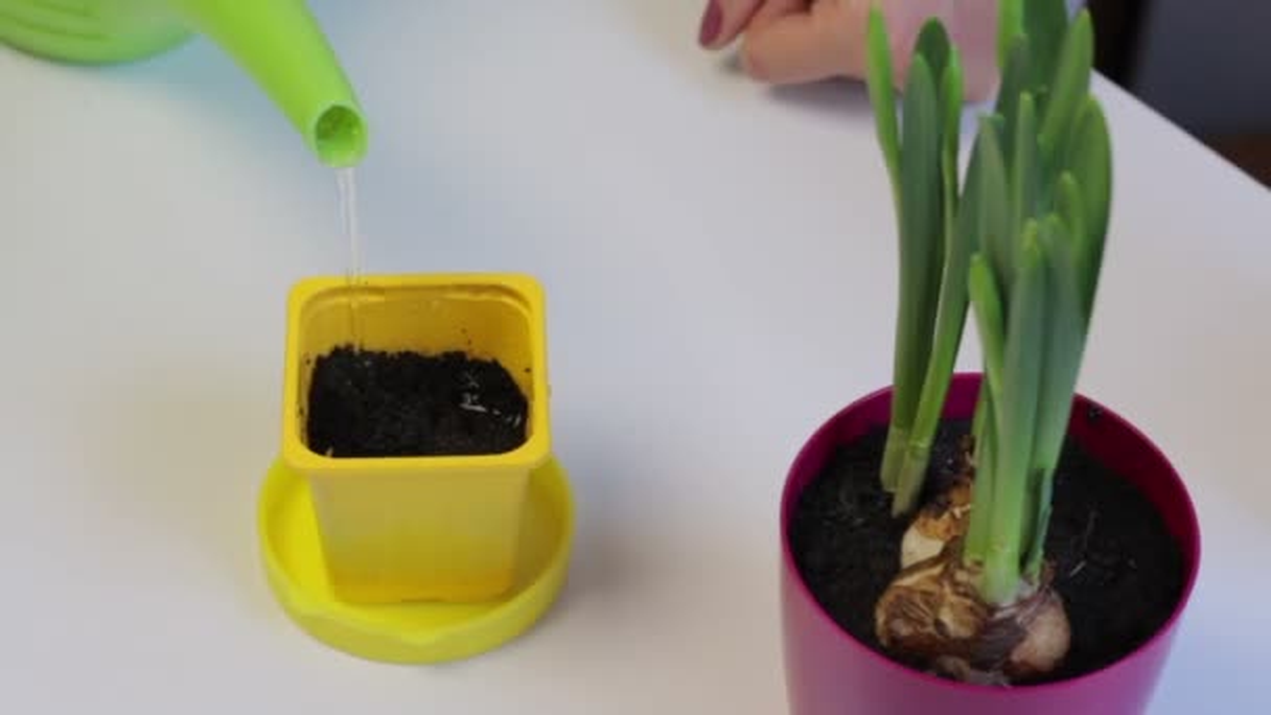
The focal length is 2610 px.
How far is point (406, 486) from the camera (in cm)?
80.5
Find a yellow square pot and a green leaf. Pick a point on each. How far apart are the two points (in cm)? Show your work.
Yellow square pot: pixel (425, 492), depth: about 80.8 cm
Green leaf: pixel (948, 300), depth: about 71.1 cm
Offset in the image plane: about 16.1 cm
Depth offset = 80.8 - 71.1 = 9.7 cm
Straight-line distance = sqrt(offset in the image plane^2 + depth offset^2) = sqrt(16.1^2 + 9.7^2) = 18.8 cm
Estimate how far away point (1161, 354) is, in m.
0.95
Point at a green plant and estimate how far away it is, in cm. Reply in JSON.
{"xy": [922, 245], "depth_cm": 71.1}
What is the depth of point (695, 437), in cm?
91.6
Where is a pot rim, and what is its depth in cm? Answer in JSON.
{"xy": [956, 686], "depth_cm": 70.5}
